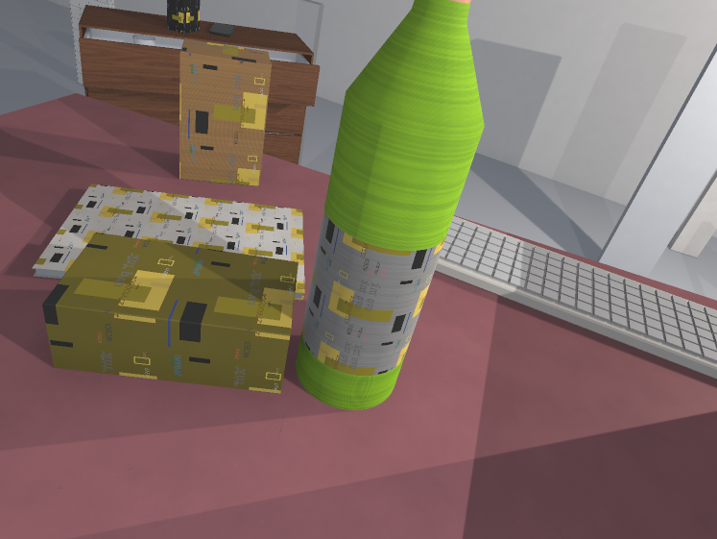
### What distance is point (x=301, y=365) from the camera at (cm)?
Around 41.9 cm

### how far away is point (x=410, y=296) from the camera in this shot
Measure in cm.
Around 35.7 cm

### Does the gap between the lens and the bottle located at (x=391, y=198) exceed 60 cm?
No

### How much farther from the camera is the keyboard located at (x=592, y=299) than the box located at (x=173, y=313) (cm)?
Around 22.8 cm

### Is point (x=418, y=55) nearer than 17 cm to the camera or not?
No

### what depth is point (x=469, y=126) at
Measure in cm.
Around 29.4 cm

